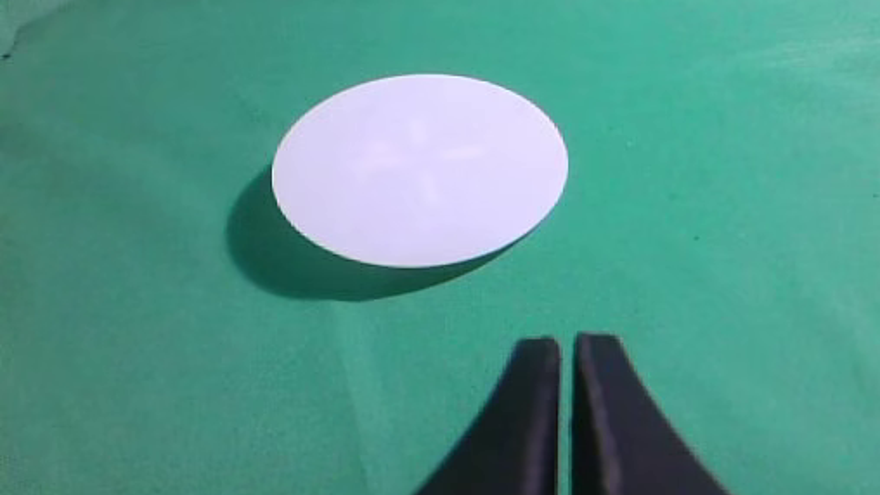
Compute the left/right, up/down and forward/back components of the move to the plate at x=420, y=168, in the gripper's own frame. 58mm to the left, 47mm down, 220mm forward
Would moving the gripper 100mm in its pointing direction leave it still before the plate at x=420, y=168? yes
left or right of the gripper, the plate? left
